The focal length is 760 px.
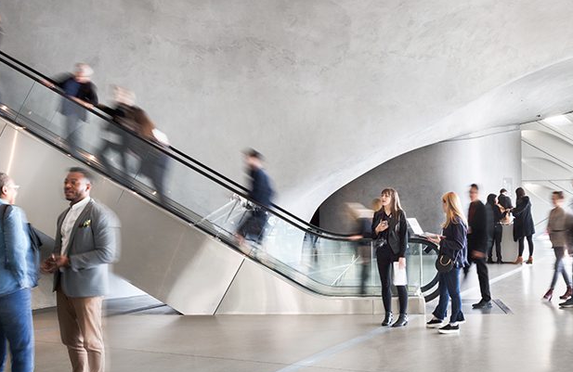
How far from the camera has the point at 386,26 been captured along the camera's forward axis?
1559 centimetres

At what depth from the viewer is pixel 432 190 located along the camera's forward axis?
24840 mm

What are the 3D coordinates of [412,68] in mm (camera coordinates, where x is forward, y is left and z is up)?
(16619, -2800, 2610)

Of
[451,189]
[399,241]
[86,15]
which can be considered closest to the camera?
[399,241]

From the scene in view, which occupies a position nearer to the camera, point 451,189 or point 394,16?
point 394,16

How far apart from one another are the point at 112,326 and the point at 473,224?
5.11 meters

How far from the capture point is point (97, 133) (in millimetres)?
10746

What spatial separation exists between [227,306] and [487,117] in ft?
50.3

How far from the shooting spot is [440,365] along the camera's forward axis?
22.5 ft

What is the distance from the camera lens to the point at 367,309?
1043cm

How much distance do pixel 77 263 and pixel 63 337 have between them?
598 millimetres

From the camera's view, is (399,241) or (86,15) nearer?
(399,241)

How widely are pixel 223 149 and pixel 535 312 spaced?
25.8 ft

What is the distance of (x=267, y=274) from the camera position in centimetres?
1051

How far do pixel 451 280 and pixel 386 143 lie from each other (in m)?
9.65

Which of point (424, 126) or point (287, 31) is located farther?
point (424, 126)

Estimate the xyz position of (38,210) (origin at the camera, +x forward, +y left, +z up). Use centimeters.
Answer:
(1055, 333, -31)

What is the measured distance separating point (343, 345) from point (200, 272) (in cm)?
302

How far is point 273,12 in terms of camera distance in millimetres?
15049

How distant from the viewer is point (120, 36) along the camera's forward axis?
14924 mm

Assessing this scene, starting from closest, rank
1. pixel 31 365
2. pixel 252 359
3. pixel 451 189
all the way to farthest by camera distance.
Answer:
pixel 31 365, pixel 252 359, pixel 451 189

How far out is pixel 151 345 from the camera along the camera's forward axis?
8074mm

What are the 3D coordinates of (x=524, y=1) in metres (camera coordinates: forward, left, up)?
(15.27, -4.91, 3.81)
